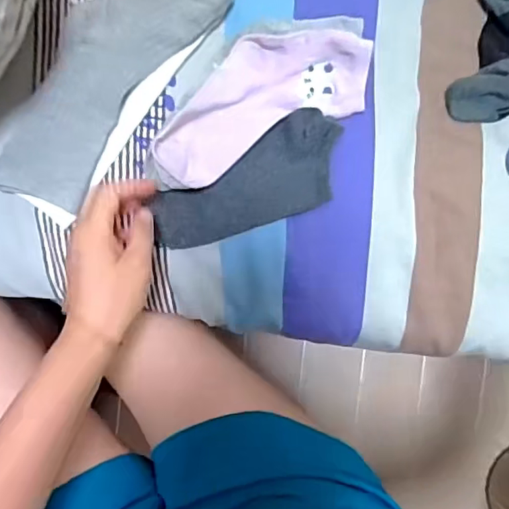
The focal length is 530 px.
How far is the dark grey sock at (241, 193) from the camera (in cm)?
45.4
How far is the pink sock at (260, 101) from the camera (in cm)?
44.1
